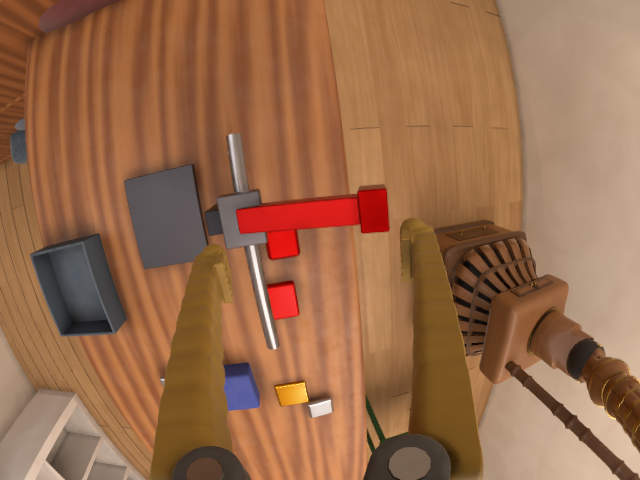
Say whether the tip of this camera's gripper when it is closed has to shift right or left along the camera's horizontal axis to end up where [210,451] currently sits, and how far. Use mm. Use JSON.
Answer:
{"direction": "left", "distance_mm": 21}

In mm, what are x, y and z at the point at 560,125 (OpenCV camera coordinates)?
(1272, -606, 1052)

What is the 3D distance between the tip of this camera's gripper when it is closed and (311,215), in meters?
0.061

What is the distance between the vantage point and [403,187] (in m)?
1.319

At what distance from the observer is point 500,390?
1792 mm

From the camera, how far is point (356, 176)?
1.268 meters

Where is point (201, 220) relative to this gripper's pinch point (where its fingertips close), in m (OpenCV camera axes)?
(-0.188, -0.043, 0.205)

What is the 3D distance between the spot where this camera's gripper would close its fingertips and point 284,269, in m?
0.275

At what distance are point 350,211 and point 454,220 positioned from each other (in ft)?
4.377

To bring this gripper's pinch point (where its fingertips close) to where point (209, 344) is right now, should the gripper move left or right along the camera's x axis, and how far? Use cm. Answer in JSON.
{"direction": "left", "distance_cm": 4.1}

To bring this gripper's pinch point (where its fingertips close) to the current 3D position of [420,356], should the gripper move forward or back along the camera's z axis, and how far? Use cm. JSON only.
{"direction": "back", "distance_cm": 14.8}

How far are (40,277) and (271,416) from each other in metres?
0.593

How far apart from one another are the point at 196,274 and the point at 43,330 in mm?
2023

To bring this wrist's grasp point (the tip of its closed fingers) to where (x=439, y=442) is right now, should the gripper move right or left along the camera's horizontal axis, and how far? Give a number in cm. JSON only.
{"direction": "right", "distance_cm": 3.4}

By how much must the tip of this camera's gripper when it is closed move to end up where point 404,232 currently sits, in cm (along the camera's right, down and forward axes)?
(6.7, -1.7, -3.0)

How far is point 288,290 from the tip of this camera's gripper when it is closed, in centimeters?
27.3

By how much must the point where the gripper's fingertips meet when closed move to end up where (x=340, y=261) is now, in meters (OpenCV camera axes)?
(0.042, 0.027, 0.279)

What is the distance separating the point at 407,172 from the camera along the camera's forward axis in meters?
1.304

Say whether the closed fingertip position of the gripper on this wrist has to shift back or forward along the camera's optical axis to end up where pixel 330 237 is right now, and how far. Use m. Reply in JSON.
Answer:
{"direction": "forward", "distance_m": 0.265}

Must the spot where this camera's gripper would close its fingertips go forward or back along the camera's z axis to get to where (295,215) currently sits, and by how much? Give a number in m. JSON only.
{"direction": "forward", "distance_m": 0.052}
